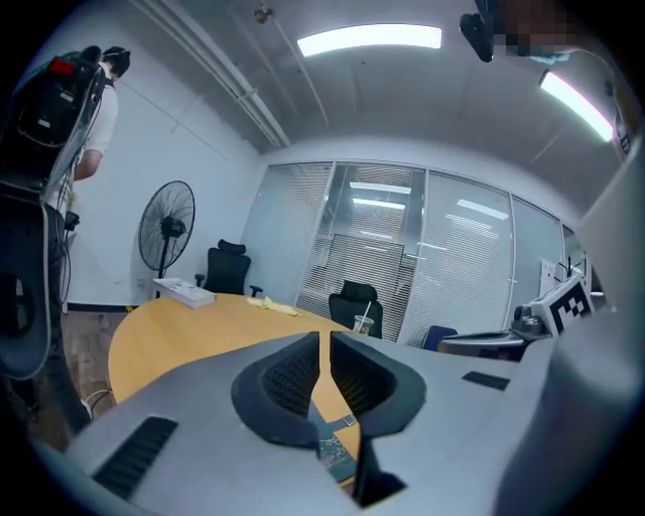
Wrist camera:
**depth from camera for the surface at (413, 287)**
About 4.1 ft

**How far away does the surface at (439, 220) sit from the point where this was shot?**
About 4.1 ft

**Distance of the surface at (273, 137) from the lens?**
About 6.1 ft

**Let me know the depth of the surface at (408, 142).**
About 4.8 ft

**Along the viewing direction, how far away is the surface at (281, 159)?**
About 6.6 ft

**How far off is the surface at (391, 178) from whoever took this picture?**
About 4.9 ft

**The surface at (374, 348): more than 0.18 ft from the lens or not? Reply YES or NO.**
YES

